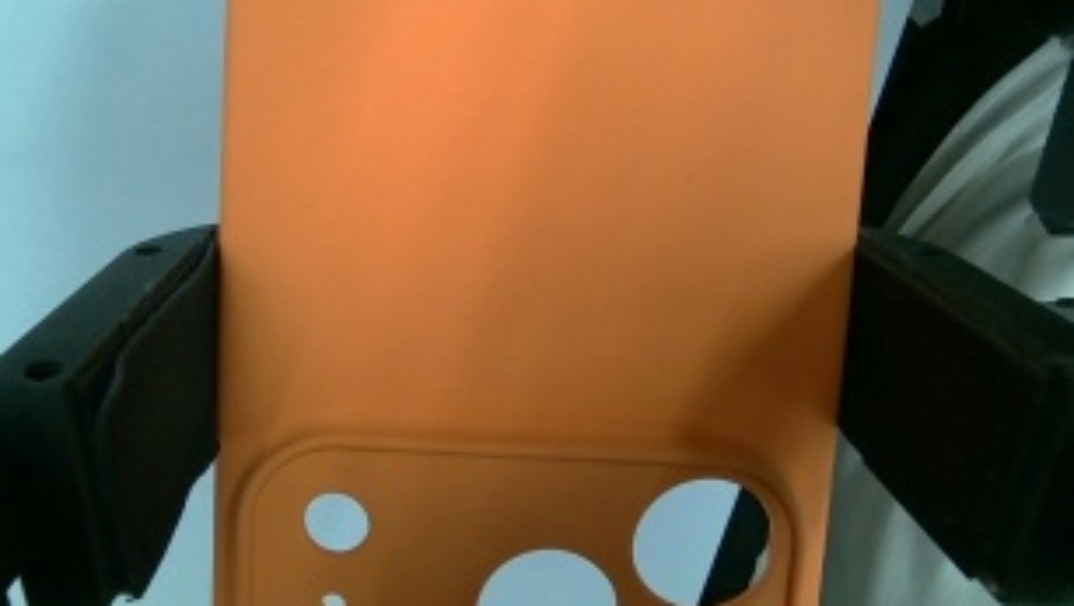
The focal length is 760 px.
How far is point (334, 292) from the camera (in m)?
0.083
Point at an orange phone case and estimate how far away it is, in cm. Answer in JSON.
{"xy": [547, 68], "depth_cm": 8.0}
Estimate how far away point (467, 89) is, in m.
0.080
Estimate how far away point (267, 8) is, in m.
0.080
